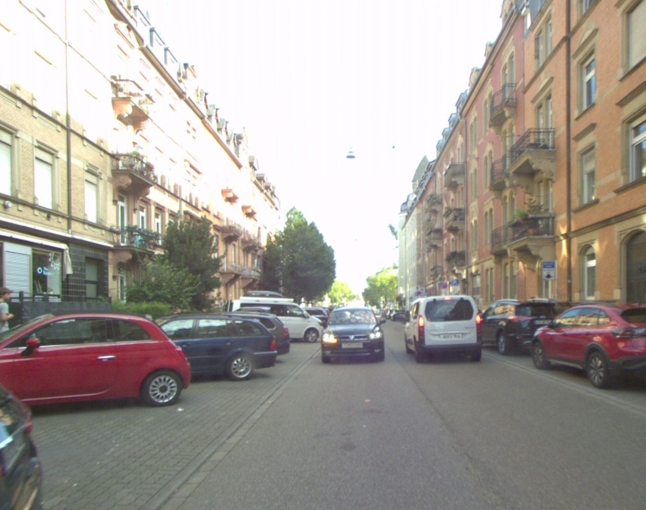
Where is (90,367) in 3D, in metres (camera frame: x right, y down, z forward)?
(-3.30, 1.63, 6.57)

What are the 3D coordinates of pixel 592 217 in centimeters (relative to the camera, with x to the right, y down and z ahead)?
(932, -128, 1511)

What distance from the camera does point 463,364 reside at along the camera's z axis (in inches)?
474

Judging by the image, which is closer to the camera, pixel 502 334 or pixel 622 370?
pixel 622 370

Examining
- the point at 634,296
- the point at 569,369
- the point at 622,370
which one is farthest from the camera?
the point at 634,296

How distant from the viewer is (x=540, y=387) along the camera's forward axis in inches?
328

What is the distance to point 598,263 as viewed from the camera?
48.0 feet

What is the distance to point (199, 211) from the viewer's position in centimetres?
3475

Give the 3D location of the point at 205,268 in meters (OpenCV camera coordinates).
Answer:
(-6.05, 0.81, 24.36)

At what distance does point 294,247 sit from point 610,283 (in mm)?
40068

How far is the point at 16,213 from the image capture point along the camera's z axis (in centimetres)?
1696

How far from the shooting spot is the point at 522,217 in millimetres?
18254

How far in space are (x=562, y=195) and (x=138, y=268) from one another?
20649 millimetres

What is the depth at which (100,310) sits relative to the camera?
1489 centimetres

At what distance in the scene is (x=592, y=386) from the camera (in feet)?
24.4

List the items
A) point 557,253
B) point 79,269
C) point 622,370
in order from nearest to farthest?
point 622,370
point 557,253
point 79,269

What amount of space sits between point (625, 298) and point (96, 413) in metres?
14.2

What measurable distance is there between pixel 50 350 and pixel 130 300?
15396mm

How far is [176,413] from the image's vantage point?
721 cm

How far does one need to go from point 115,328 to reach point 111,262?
1706 cm

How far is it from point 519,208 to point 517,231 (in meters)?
1.31

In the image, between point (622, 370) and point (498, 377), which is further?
point (498, 377)

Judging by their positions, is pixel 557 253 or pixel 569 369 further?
pixel 557 253
